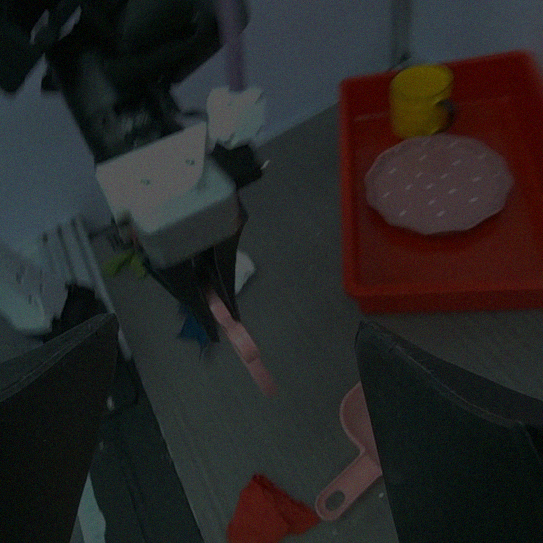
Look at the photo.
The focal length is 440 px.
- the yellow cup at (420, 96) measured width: 3.5 inches
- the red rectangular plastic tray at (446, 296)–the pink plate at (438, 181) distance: 8.7 inches
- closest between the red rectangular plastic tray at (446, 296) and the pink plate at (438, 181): The red rectangular plastic tray
